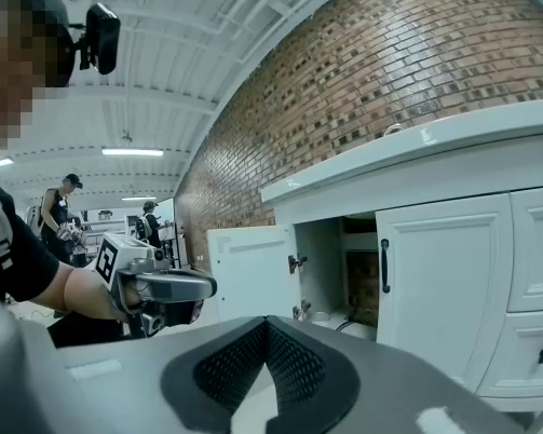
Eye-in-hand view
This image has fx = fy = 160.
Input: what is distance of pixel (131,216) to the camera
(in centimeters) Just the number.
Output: 357.4
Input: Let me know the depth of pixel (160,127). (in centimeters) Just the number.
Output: 239.4
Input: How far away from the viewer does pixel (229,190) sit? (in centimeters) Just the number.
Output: 188.4
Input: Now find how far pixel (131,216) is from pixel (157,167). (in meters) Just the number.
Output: 1.539
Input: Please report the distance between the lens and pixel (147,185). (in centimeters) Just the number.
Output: 371.6
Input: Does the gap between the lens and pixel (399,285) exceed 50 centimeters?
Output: No
